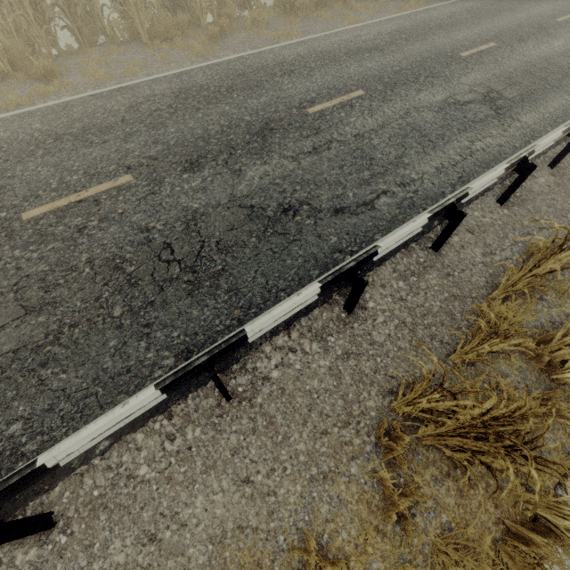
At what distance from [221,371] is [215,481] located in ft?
3.79

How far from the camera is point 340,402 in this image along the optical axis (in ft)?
11.6

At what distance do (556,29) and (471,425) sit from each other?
14.8 m

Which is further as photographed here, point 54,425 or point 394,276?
point 394,276

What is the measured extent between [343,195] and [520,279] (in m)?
2.96

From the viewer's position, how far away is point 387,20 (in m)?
10.0

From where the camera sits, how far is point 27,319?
368 cm

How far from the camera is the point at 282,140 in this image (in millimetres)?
5891

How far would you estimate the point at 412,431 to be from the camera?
3406mm

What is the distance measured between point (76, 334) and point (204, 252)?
1.96 metres

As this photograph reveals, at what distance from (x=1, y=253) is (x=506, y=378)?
23.9ft

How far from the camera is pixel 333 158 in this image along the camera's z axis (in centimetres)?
568

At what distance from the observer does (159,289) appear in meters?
4.02

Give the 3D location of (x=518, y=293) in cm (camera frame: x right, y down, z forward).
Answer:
(368, 13, 449)

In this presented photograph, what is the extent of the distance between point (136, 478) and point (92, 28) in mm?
12179

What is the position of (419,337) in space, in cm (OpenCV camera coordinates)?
(191, 75, 404)

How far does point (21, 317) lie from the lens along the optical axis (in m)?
3.69

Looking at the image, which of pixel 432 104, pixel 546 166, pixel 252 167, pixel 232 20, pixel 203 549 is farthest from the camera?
pixel 232 20

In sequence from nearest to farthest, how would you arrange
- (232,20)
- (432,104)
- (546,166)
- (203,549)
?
(203,549) < (546,166) < (432,104) < (232,20)

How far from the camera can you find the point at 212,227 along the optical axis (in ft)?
15.1

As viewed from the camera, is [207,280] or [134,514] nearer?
[134,514]

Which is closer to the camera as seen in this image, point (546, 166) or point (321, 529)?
point (321, 529)

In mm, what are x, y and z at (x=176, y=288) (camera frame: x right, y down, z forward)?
(-1534, 44, 4039)
